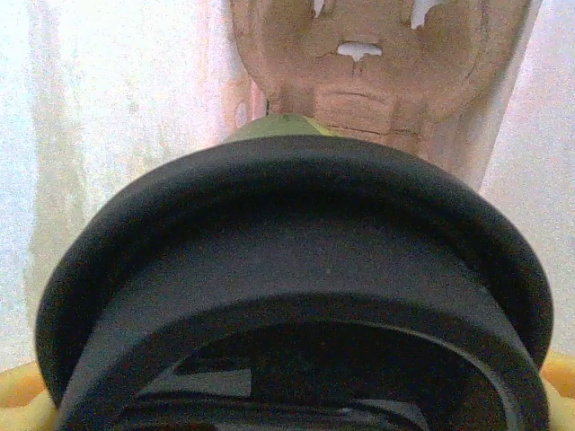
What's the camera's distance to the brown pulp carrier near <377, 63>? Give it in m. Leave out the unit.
0.172

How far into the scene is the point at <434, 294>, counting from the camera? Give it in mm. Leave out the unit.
51

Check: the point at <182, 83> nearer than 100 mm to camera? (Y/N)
N.

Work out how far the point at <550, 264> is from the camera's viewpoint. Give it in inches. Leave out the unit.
8.1

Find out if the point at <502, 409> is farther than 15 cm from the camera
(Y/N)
N.

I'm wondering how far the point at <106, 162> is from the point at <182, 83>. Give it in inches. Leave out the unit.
2.9

